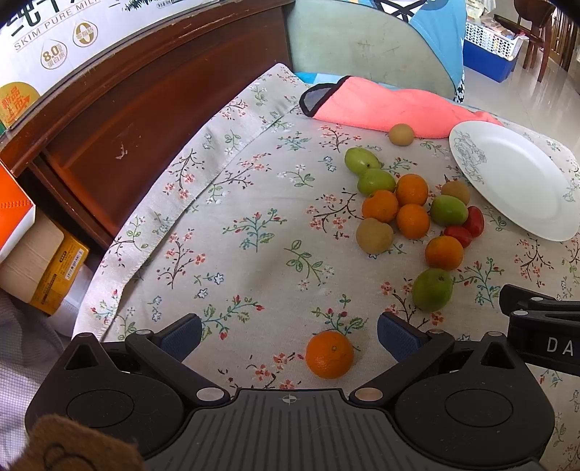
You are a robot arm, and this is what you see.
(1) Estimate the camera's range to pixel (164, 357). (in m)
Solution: 0.076 m.
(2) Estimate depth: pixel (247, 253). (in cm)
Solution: 22.9 cm.
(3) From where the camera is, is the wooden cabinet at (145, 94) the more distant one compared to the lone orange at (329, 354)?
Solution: Yes.
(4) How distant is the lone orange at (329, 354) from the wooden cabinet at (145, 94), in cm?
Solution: 28.9 cm.
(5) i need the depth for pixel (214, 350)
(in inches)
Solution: 7.4 in.
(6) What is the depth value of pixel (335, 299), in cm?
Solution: 19.9 cm.
